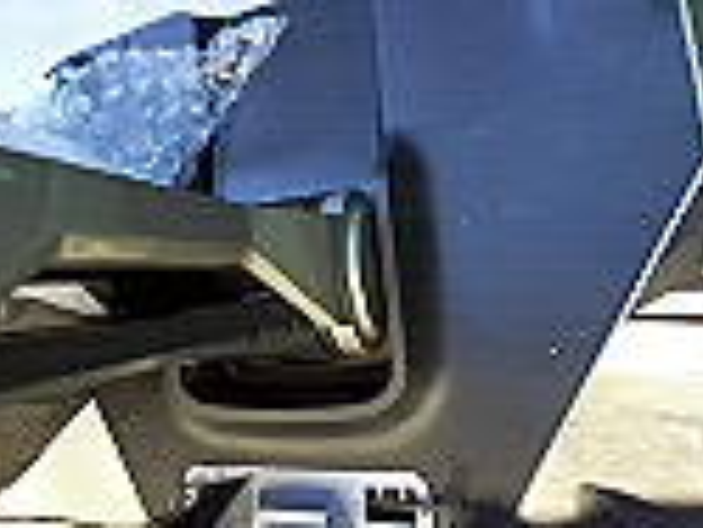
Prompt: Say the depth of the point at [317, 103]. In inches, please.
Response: 18.1 in

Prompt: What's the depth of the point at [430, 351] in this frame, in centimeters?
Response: 38.2 cm

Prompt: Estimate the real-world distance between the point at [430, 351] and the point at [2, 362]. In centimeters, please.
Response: 28.6 cm

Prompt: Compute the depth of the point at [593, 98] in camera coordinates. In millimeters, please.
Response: 373 mm

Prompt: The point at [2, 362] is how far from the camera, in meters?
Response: 0.148 m

